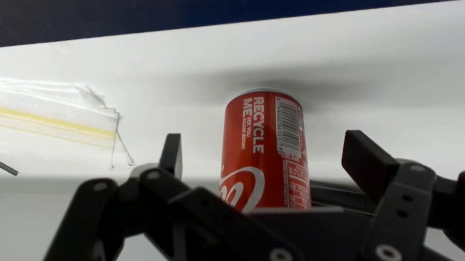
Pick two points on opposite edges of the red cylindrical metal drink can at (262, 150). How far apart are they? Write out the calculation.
Physical size ~ 5.3 cm
Edge pixels: (222, 152), (306, 149)
Size in the image = sqrt((306 - 222)**2 + (152 - 149)**2) = 84 px
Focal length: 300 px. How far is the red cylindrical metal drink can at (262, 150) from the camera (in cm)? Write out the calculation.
Depth = focal length * physical size / size in the image = 300 * 5.3 / 84 = 18.9 cm
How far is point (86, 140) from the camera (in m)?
0.304
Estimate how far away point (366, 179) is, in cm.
13.6
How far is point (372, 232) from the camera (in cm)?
7.5
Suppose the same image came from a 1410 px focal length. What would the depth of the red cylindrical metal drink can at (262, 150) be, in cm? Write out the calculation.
Depth = focal length * physical size / size in the image = 1410 * 5.3 / 84 = 89.0 cm
